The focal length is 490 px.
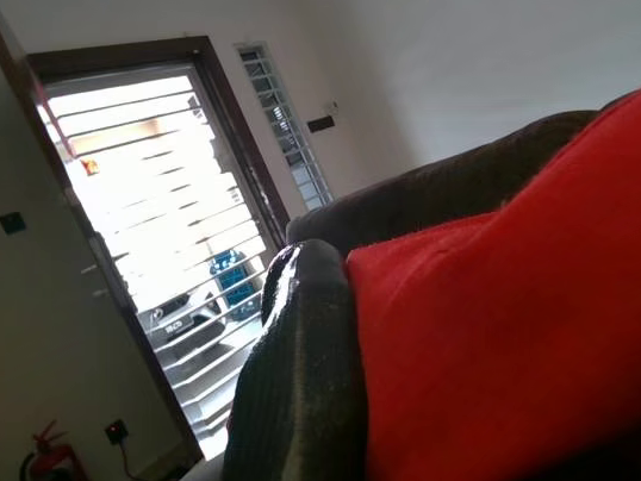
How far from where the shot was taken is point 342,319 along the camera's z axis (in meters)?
0.07

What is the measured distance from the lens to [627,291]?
0.07m

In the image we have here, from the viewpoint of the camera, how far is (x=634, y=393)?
0.07 m

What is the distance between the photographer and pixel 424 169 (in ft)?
2.69

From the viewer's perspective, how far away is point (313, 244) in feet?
0.29

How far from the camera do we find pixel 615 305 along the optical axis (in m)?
0.07

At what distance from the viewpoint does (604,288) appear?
0.07 m

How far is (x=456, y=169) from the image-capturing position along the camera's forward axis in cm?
77.5

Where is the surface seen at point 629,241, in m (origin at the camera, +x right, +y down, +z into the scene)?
(0.046, 0.000, 0.072)

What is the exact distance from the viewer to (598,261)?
0.238ft
